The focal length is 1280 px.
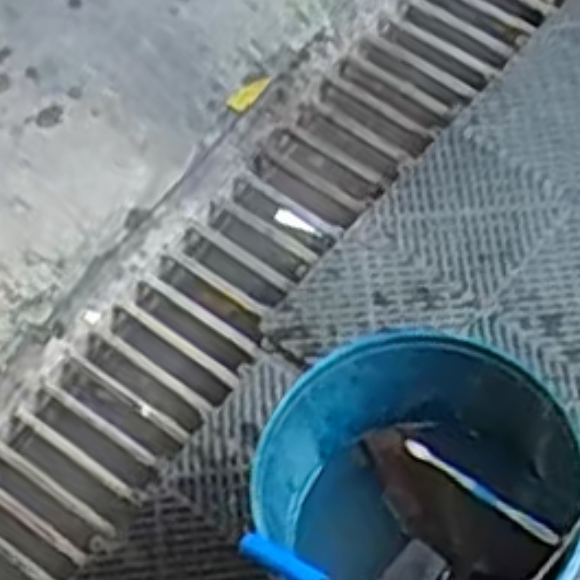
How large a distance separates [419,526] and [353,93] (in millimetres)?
782

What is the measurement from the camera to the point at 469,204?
5.667 feet

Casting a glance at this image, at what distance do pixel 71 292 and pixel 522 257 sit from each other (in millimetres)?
601

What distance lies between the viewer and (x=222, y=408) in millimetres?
1602

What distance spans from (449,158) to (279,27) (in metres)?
0.383

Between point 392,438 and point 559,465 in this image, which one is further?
point 392,438

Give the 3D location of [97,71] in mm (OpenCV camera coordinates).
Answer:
(-287, -325, 1923)

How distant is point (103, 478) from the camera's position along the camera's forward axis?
155.8 cm

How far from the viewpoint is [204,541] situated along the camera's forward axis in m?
1.484

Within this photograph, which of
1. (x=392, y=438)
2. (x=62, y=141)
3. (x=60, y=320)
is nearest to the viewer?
(x=392, y=438)

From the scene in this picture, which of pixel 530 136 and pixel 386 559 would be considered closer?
pixel 386 559

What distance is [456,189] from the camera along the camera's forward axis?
1747 millimetres

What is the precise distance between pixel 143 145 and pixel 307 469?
2.446ft

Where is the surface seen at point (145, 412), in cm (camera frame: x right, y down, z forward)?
(-18.3, 15.6, 162.3)

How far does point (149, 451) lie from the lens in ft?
5.132

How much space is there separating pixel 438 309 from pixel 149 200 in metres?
0.446

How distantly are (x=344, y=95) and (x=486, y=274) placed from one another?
39.0cm

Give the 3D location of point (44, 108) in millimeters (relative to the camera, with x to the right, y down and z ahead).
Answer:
(-359, -265, 1887)

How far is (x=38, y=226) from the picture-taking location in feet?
5.845

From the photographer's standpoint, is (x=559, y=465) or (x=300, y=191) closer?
(x=559, y=465)

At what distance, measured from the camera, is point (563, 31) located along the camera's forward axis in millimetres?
1915

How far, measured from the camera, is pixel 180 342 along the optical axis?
167.2 cm

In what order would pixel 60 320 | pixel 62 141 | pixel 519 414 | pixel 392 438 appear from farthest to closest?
1. pixel 62 141
2. pixel 60 320
3. pixel 392 438
4. pixel 519 414
